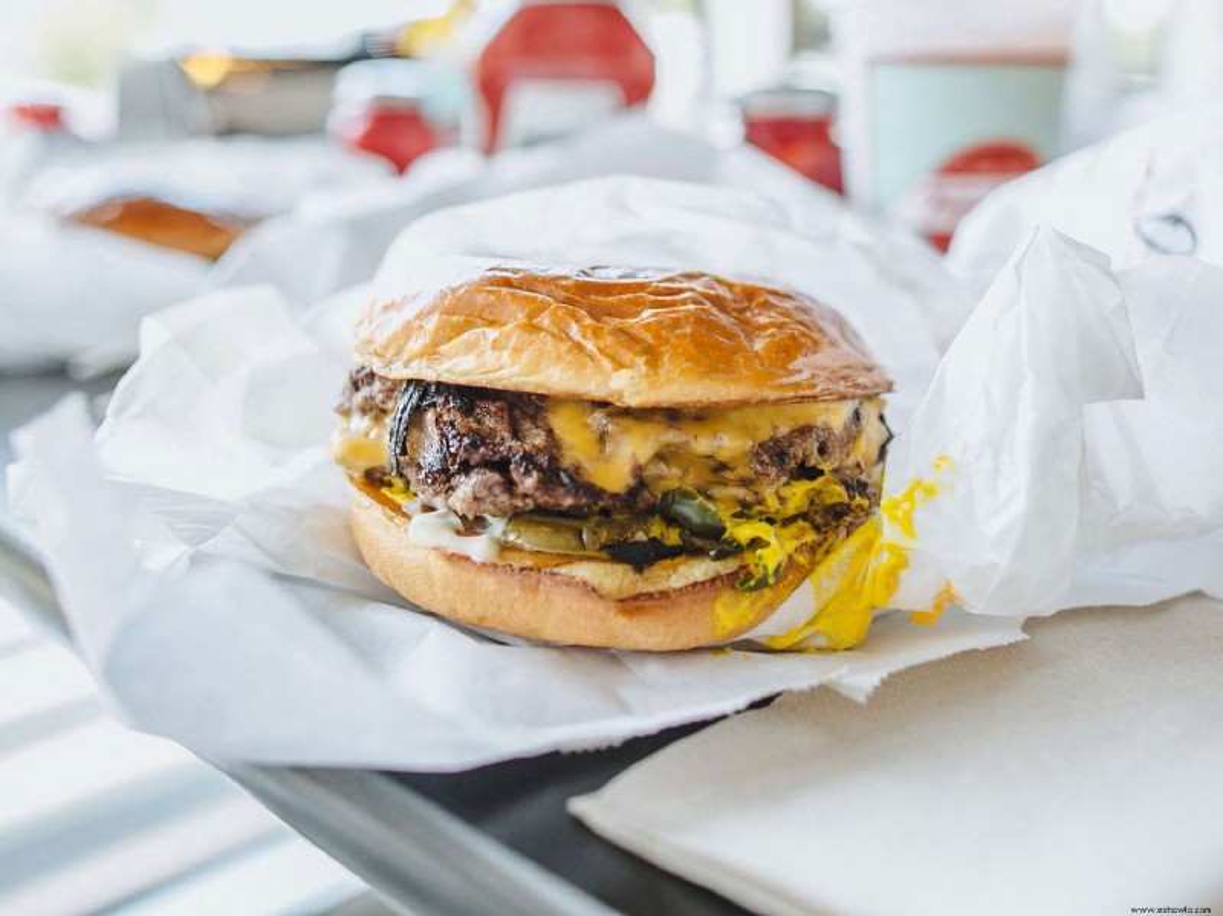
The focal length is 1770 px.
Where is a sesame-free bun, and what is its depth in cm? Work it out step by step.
Position in the image: (619, 340)
Opposite edges: (358, 326), (867, 354)
Size in pixels = sqrt((867 - 358)^2 + (354 - 326)^2) = 510 px
Physical size: about 10.2 cm
Distance = focal length * physical size / size in pixels = 1770 * 10.2 / 510 = 35.4 cm
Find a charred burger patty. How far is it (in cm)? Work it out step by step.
Position in the image: (615, 465)
Opposite edges: (335, 447), (876, 488)
Size in pixels = sqrt((876 - 335)^2 + (488 - 447)^2) = 543 px
Physical size: about 10.9 cm
Distance = focal length * physical size / size in pixels = 1770 * 10.9 / 543 = 35.5 cm
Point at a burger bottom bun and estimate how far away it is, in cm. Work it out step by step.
Position in the image: (564, 591)
Opposite edges: (363, 554), (766, 618)
Size in pixels = sqrt((766 - 363)^2 + (618 - 554)^2) = 408 px
Physical size: about 8.0 cm
Distance = focal length * physical size / size in pixels = 1770 * 8.0 / 408 = 34.7 cm
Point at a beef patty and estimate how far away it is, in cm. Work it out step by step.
Position in the image: (529, 451)
Opposite edges: (341, 415), (859, 474)
Size in pixels = sqrt((859 - 341)^2 + (474 - 415)^2) = 521 px
Physical size: about 10.5 cm
Distance = focal length * physical size / size in pixels = 1770 * 10.5 / 521 = 35.7 cm
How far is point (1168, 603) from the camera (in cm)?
37.9
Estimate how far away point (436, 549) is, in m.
0.355
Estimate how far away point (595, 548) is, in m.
0.350
